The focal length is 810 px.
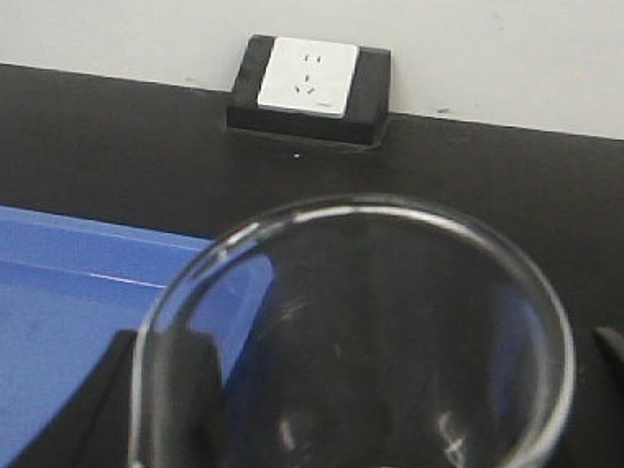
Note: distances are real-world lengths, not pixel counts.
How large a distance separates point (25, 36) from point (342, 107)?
38.3 cm

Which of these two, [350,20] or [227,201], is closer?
[227,201]

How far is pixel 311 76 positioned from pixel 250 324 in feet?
2.262

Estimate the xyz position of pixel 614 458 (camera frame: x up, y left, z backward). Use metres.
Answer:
(-0.024, -0.033, -0.089)

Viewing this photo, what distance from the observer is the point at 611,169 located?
2.425 feet

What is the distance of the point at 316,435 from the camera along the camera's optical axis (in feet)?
0.302

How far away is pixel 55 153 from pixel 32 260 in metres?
0.189

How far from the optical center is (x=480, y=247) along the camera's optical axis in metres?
0.114

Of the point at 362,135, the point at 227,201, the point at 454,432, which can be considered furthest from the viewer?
the point at 362,135

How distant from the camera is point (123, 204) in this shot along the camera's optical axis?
663 millimetres

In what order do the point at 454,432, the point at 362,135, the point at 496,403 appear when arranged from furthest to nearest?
the point at 362,135, the point at 496,403, the point at 454,432

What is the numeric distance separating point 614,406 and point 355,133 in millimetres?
682

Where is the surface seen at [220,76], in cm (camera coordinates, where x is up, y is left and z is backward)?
(17.1, 9.9, -87.5)

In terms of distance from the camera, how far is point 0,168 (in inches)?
27.99

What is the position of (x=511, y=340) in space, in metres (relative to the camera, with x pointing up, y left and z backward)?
(-0.014, -0.027, -0.109)

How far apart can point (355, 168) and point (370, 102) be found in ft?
0.273

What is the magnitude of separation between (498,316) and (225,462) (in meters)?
0.041

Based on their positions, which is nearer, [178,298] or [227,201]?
[178,298]

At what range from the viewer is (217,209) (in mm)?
659

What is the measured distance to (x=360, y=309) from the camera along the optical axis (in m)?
0.125

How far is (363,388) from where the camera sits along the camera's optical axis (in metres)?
0.101

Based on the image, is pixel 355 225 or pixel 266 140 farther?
pixel 266 140

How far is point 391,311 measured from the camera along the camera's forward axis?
12.4 cm
